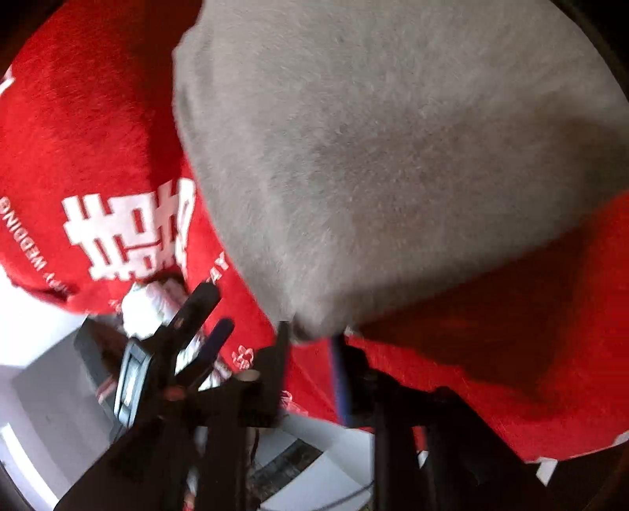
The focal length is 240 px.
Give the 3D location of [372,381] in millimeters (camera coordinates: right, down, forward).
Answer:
(23, 41, 79)

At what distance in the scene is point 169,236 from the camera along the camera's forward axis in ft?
1.504

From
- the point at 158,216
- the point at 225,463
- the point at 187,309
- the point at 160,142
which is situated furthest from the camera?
the point at 158,216

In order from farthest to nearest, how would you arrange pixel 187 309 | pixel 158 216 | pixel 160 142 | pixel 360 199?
1. pixel 158 216
2. pixel 160 142
3. pixel 187 309
4. pixel 360 199

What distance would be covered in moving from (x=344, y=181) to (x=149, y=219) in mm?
410

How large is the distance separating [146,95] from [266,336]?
34.1 cm

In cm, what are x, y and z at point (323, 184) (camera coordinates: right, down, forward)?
(0.6, -3.4, 9.5)

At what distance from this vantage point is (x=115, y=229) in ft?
1.107

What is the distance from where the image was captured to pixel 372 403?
7.0 centimetres

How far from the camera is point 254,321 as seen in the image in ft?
1.110

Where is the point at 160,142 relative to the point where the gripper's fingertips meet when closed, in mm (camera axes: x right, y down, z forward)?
(-189, -195, 104)

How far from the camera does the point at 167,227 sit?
0.424m

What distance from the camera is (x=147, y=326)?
0.549 m

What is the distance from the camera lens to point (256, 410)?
0.221 ft

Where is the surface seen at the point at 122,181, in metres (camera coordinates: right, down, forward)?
(-0.267, -0.122, 0.253)

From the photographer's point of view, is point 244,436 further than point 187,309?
No

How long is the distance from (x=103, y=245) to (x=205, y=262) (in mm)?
233

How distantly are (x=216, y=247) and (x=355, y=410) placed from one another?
32.8 cm

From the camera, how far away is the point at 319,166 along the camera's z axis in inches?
3.65

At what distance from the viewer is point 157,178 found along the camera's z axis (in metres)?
0.290

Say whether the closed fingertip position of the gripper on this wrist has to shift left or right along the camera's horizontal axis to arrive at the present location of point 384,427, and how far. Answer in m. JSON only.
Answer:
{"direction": "right", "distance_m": 0.020}

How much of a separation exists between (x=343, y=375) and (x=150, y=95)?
0.295 metres

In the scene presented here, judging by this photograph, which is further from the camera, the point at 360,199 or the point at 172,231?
the point at 172,231

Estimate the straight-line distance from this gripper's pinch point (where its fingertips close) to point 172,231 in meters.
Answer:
0.452

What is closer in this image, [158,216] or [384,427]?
[384,427]

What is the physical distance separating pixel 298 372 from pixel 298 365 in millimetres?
16

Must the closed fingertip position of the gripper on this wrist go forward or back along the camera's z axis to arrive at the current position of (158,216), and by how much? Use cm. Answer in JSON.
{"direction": "forward", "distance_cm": 24.2}
